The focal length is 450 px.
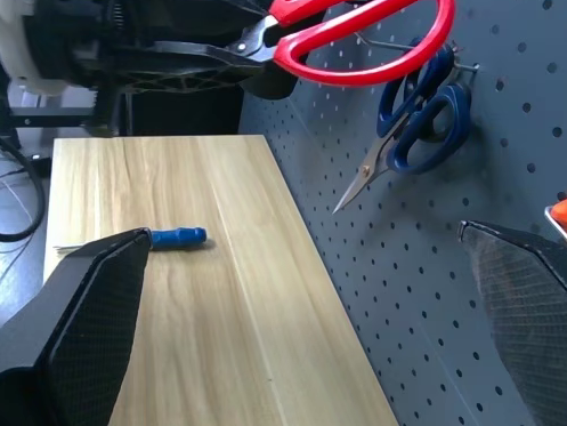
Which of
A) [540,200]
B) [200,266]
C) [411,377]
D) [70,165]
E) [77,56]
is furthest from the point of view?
[70,165]

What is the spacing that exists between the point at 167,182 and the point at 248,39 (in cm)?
35.5

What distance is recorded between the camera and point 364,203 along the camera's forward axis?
41.1cm

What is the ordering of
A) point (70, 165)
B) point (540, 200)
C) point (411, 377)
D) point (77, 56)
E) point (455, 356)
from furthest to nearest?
point (70, 165) > point (411, 377) > point (455, 356) > point (540, 200) > point (77, 56)

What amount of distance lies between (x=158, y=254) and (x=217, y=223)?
8.0 centimetres

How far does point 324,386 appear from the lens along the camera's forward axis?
1.310 ft

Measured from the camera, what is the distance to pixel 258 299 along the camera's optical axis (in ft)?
1.48

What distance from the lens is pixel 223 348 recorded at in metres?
0.40

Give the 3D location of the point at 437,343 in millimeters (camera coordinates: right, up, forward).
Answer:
(111, -94, 332)

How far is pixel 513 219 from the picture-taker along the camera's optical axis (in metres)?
0.25

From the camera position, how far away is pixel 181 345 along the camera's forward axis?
0.40 meters

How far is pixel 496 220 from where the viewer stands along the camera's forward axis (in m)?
0.27

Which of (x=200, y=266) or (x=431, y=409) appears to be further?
(x=200, y=266)

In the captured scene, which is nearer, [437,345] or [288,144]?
[437,345]

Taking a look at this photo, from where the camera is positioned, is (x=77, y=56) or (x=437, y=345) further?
(x=437, y=345)

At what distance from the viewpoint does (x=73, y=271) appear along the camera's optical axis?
0.248 ft

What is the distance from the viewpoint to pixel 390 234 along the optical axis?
0.37 meters

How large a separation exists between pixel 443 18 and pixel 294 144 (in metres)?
0.39

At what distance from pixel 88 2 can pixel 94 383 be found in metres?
0.17

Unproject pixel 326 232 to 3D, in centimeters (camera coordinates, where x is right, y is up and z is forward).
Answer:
(4.7, -2.1, 49.4)

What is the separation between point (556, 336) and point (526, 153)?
0.646 feet

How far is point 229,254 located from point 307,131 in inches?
6.51

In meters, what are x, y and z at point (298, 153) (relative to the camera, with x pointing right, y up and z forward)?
(0.018, 0.072, 0.553)
